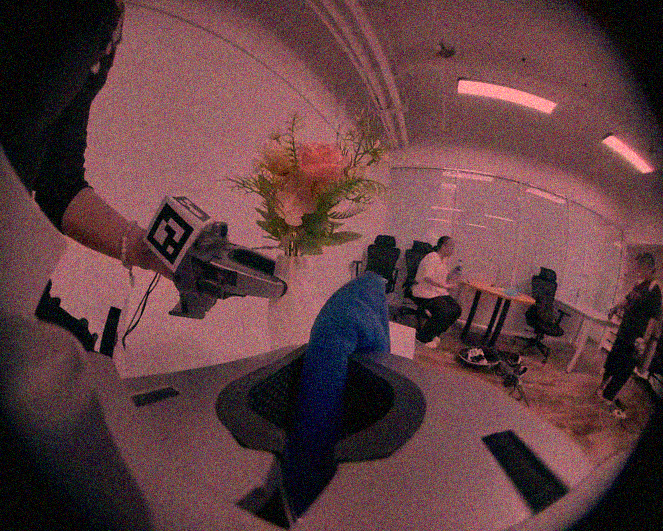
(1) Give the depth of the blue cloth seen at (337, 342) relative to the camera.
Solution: 75 millimeters
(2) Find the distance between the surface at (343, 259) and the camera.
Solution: 2091 millimeters
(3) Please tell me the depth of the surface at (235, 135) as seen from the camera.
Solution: 680 millimeters
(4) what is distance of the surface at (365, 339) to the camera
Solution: 83 millimeters
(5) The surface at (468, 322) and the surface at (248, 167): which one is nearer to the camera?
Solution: the surface at (248, 167)
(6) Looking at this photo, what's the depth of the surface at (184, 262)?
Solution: 144 millimeters
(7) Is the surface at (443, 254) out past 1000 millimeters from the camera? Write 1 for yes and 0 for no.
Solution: 1
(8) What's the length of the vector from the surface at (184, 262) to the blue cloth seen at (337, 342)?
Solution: 190 millimeters
